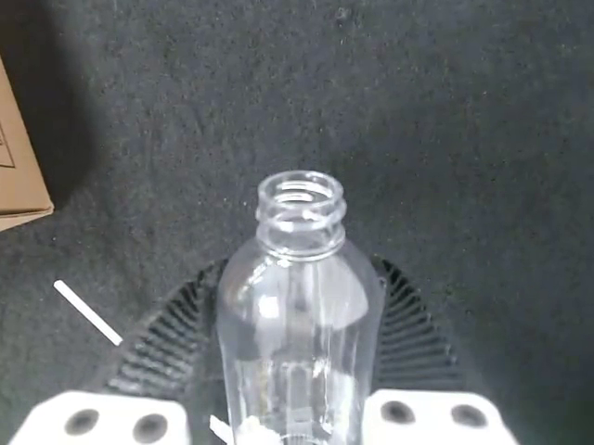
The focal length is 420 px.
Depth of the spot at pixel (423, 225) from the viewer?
About 17.5 centimeters.
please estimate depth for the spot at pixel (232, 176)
About 18.1 centimeters.
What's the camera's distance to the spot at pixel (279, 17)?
About 17.6 centimeters.
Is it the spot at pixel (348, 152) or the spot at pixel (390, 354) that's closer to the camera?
The spot at pixel (390, 354).
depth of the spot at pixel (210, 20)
About 17.8 centimeters.
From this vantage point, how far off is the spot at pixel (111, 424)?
About 7.4 centimeters.
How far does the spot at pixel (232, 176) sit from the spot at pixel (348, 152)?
About 5.0 centimeters.
